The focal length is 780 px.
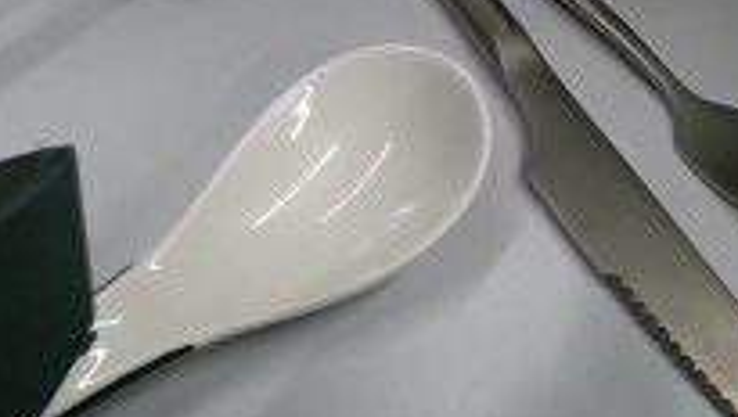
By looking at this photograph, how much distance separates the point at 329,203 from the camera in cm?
14.2

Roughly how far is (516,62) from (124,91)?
8.5 centimetres

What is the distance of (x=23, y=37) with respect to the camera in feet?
0.57

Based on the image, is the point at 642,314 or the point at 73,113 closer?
the point at 642,314

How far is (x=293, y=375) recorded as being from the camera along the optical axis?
0.14m

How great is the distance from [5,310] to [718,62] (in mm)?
165

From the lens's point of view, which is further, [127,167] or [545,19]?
[545,19]

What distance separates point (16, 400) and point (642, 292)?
107 millimetres

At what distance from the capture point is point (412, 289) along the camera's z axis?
145mm

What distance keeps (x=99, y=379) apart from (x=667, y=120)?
12.5 cm

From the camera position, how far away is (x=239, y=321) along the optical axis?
13.0cm

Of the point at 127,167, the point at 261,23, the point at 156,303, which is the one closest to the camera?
the point at 156,303

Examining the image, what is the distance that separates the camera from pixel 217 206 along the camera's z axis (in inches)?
5.51

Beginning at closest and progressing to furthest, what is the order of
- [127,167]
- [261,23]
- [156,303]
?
[156,303]
[127,167]
[261,23]

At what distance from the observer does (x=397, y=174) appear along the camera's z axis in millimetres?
142

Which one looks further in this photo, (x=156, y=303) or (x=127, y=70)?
(x=127, y=70)

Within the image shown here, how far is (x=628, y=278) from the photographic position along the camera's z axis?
14.5 centimetres

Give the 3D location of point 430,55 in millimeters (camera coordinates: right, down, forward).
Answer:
(12, -29, 145)

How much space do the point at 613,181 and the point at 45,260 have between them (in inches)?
4.44

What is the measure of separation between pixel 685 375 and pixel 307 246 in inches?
2.76

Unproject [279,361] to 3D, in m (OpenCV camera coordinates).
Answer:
(-0.015, 0.025, 0.137)

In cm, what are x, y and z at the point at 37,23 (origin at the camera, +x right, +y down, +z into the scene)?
(-7.5, -4.2, 17.6)

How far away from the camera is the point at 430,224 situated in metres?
0.14
